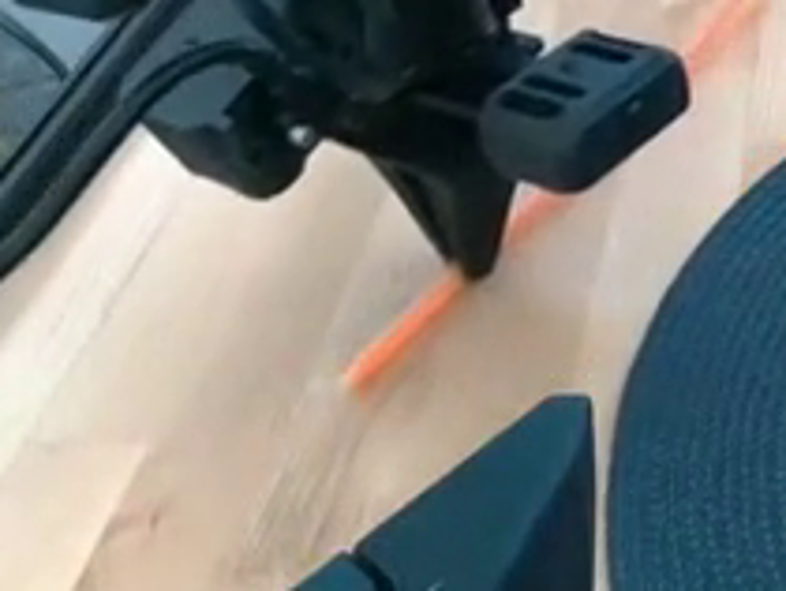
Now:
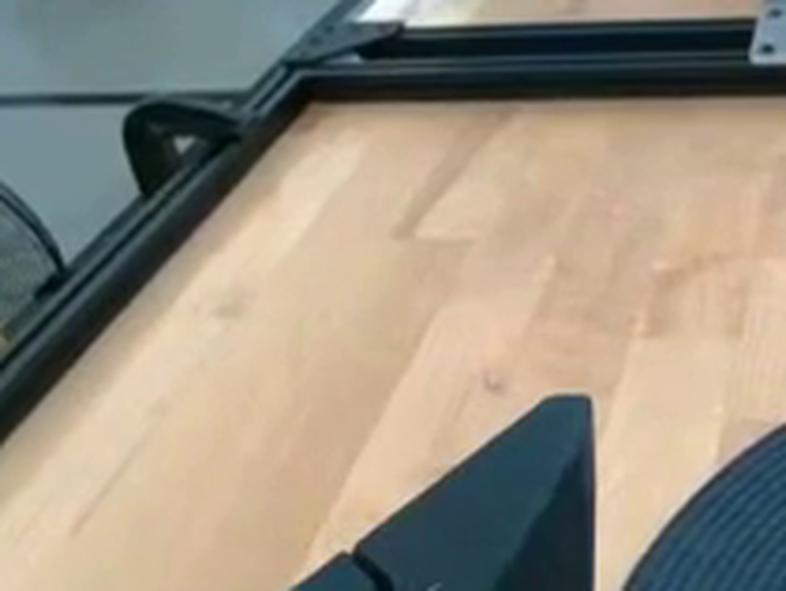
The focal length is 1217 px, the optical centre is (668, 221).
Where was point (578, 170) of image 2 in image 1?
out of view
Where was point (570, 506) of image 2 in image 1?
on the gripper
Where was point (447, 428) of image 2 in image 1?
hidden
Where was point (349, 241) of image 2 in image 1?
hidden
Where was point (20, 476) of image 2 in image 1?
[44, 269]
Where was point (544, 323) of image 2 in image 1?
hidden
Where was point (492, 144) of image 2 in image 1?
out of view
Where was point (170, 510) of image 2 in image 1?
[196, 286]
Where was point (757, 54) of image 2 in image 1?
out of view
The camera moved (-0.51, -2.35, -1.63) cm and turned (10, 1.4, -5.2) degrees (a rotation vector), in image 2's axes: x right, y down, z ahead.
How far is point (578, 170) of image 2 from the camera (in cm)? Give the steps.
In image 1: out of view, so can't triangulate
Depth by eye ≈ 65.5 cm
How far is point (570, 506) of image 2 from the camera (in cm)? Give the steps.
In image 1: it moves with the camera, so can't triangulate
Depth by eye ≈ 8.9 cm
